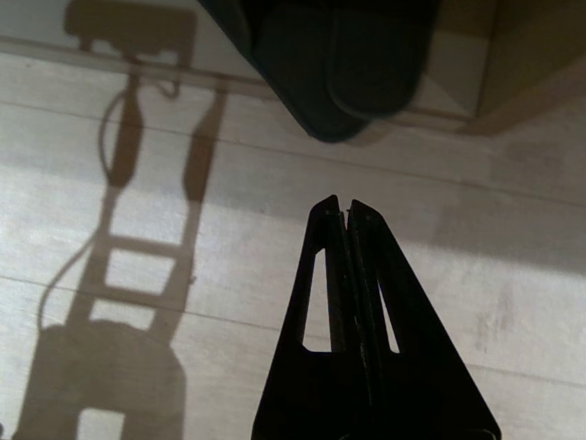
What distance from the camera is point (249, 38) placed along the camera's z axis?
39.5cm

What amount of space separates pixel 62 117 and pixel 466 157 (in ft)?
1.480

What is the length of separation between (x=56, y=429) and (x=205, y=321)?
0.218m

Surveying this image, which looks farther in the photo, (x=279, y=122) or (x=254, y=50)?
(x=279, y=122)

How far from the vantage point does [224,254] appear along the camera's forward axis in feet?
1.672

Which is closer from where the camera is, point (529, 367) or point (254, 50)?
point (254, 50)

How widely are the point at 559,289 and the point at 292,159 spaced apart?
12.97 inches

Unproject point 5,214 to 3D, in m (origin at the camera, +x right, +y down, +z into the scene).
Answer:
(-0.328, -0.006, 0.524)

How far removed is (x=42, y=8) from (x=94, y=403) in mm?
420

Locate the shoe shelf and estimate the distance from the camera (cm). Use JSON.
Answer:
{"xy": [566, 39], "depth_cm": 26.4}

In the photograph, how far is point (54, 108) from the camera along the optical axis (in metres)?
0.516

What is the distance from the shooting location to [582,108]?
47.7 cm

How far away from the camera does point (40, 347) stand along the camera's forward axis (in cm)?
52.5

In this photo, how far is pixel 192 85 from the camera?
0.503m

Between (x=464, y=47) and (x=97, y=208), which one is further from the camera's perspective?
(x=97, y=208)

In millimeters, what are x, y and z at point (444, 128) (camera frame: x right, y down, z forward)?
(156, -95, 463)

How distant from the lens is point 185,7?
424 millimetres

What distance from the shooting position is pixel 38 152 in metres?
0.519
